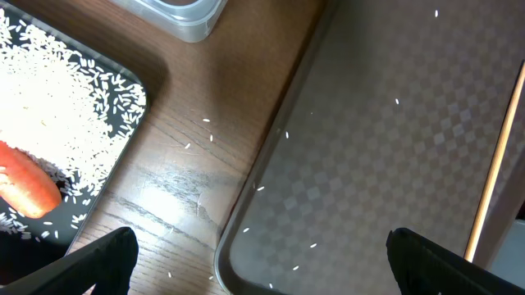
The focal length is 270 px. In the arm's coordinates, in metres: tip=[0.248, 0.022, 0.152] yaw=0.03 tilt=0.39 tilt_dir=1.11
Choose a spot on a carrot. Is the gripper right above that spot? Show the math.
Carrot: pixel (29, 192)
Where the gripper would land: (231, 165)
Error right in the image ~ -0.158 m
Error up in the image ~ -0.016 m
Image right, in the arm's axes = (cos(yaw), sin(yaw)) = (cos(0.03), sin(0.03)) = (1.000, 0.030)
Image up, in the arm's axes = (-sin(yaw), cos(yaw)) = (-0.030, 1.000)
Move = error right * image right + error up * image up = -0.158 * (1.000, 0.030) + (-0.016) * (-0.030, 1.000) = (-0.158, -0.021) m
Goal = tip + move = (0.248, 0.022) + (-0.158, -0.021) = (0.090, 0.001) m
Distance to move = sqrt((-0.158)**2 + (-0.021)**2) = 0.159 m
Lined up (within 0.02 m)? 0.159 >= 0.02, so no
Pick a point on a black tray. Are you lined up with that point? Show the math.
Black tray: pixel (371, 167)
Where the gripper would land: (231, 165)
Error right in the image ~ 0.143 m
Error up in the image ~ -0.005 m
Image right, in the arm's axes = (cos(yaw), sin(yaw)) = (cos(0.03), sin(0.03)) = (1.000, 0.030)
Image up, in the arm's axes = (-sin(yaw), cos(yaw)) = (-0.030, 1.000)
Move = error right * image right + error up * image up = 0.143 * (1.000, 0.030) + (-0.005) * (-0.030, 1.000) = (0.143, -0.001) m
Goal = tip + move = (0.248, 0.022) + (0.143, -0.001) = (0.391, 0.021) m
Distance to move = sqrt(0.143**2 + (-0.001)**2) = 0.143 m
Lined up (within 0.02 m)? 0.143 >= 0.02, so no
